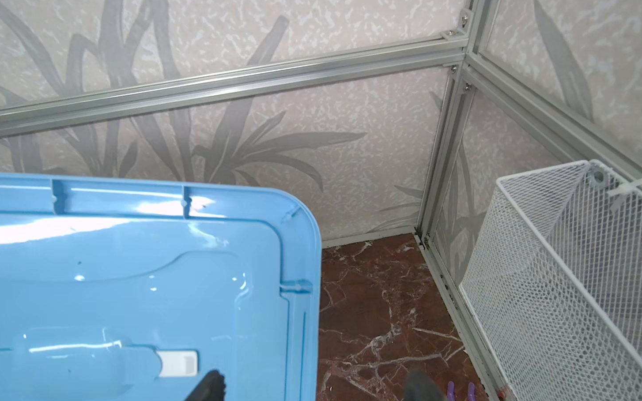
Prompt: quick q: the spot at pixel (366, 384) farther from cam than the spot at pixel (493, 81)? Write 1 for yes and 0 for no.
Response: 1

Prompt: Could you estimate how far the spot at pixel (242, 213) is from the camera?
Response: 17 cm

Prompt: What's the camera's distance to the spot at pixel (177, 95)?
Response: 43 cm

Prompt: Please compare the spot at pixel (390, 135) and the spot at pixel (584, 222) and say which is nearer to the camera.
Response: the spot at pixel (584, 222)

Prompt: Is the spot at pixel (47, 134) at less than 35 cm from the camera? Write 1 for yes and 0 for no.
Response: 0

